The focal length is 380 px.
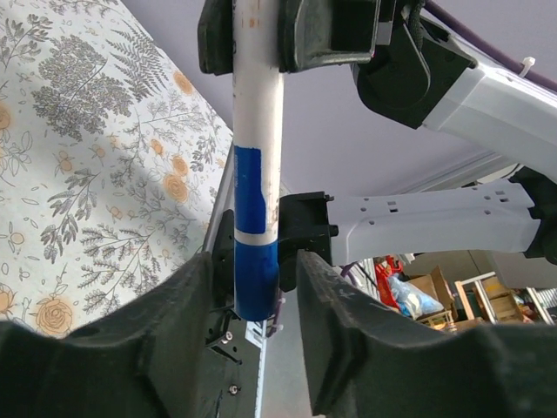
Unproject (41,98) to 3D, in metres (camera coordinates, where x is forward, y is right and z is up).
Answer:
(0.341, -0.223, 0.104)

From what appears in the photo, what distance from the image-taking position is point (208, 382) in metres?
0.36

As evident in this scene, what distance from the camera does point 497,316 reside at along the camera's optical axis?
3634 millimetres

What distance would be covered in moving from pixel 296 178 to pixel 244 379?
437 mm

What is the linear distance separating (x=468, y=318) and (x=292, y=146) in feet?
11.86

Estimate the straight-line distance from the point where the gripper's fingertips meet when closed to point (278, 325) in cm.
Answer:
39.2

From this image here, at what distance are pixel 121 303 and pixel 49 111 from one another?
7.61 inches

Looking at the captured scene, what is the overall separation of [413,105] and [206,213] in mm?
301

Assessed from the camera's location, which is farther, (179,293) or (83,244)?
(83,244)

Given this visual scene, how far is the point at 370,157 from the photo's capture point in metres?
0.72

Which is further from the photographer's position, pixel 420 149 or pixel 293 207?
pixel 420 149

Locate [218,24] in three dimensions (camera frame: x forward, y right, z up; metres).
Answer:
(0.095, -0.015, 0.047)

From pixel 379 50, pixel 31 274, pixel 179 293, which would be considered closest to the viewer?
pixel 179 293

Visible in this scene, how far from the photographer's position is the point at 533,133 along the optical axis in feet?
0.96

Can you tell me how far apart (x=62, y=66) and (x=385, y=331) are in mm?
432

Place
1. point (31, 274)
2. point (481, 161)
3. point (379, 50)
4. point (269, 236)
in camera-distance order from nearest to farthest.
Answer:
point (269, 236), point (379, 50), point (31, 274), point (481, 161)

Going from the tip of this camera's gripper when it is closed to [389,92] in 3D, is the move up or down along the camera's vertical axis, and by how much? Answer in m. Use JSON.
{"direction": "up", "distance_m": 0.097}

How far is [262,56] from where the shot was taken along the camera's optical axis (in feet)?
0.32

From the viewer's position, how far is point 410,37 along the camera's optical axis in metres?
0.23

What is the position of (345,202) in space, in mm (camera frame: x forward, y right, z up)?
(400, 70, 7)

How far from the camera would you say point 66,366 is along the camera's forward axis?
0.04 m

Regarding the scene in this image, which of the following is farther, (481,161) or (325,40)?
(481,161)

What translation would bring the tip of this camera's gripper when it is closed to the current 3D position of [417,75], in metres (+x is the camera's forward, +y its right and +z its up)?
(0.094, 0.097, 0.106)

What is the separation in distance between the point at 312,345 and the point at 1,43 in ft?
1.29

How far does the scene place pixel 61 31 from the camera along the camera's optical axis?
15.78 inches

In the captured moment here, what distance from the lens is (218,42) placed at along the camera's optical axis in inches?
3.78

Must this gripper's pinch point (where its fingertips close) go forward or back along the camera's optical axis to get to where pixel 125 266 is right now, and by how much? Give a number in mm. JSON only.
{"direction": "forward", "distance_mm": 193}
